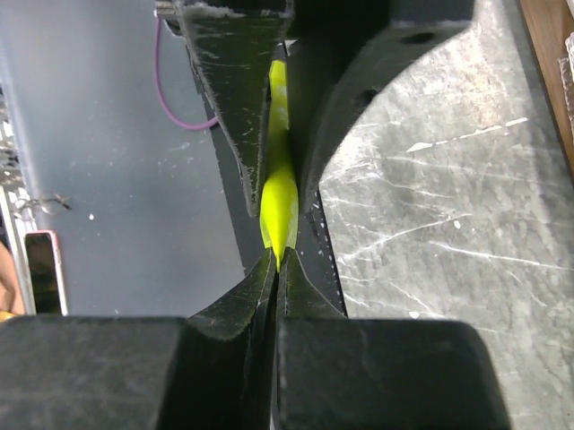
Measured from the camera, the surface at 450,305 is 36.3 cm away.
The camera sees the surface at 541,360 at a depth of 33.7 cm.
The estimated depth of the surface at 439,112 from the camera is 35.2 cm.
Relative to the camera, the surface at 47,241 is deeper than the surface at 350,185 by 18.3 cm.
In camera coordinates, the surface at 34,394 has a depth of 3.0 cm.
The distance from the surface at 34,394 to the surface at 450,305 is 38.9 cm.
